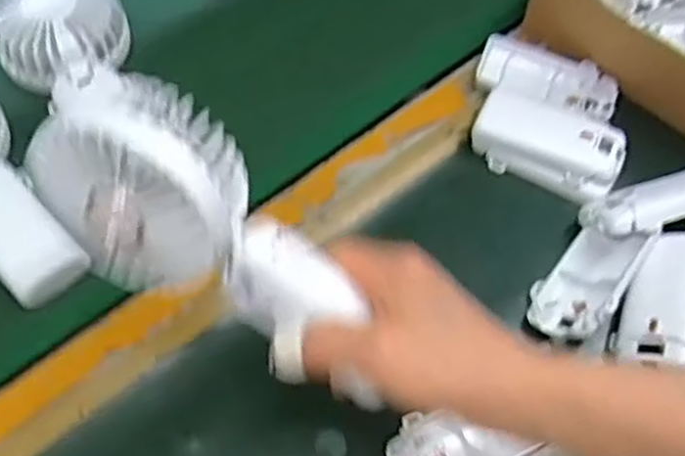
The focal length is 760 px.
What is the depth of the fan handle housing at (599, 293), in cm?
43.6
